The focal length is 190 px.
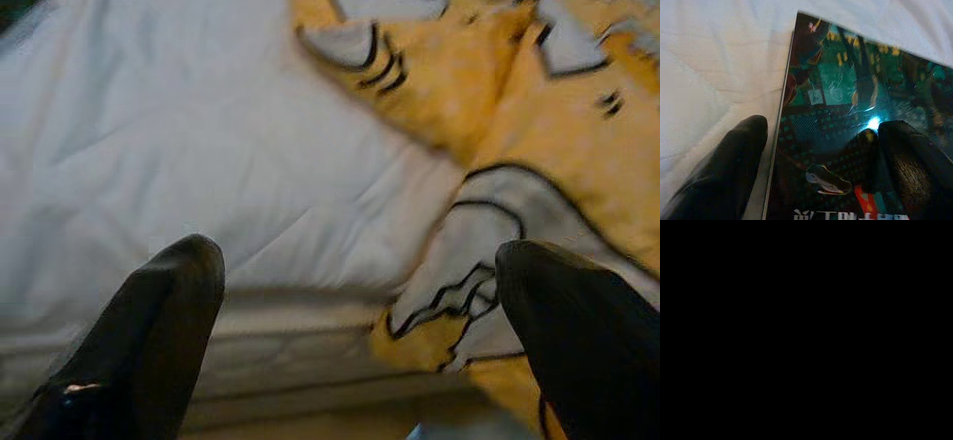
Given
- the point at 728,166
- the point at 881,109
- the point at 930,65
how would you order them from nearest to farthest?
the point at 728,166
the point at 881,109
the point at 930,65

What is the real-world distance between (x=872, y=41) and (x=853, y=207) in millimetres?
107

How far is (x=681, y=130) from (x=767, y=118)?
4.2cm

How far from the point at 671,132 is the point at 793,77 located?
0.212 ft

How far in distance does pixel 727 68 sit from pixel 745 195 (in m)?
0.072

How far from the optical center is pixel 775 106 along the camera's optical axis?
0.370 ft

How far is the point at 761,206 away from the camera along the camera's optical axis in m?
0.088

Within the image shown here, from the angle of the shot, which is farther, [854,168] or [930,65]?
[930,65]

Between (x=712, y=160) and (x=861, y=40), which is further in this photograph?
(x=861, y=40)

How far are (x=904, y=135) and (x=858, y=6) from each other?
14.1 centimetres

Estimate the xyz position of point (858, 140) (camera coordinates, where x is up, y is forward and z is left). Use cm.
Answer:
(-1.6, 10.0, -2.6)

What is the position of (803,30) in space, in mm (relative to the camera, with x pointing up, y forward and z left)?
(49, 114, 4)

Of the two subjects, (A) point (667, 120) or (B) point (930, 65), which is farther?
(B) point (930, 65)

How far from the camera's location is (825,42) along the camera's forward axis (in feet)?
0.372

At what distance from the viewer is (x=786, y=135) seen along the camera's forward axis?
9.0 centimetres

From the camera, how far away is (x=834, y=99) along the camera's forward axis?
0.344 ft

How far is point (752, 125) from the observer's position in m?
0.083

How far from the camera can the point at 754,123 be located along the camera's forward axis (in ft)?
0.283

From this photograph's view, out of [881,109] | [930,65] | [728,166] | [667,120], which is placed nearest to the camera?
[728,166]

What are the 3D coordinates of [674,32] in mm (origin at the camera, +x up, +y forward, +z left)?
(44, 104, 76)

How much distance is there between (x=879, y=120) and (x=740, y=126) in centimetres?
7.6

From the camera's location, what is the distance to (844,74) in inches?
4.37

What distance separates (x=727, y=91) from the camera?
0.104 metres
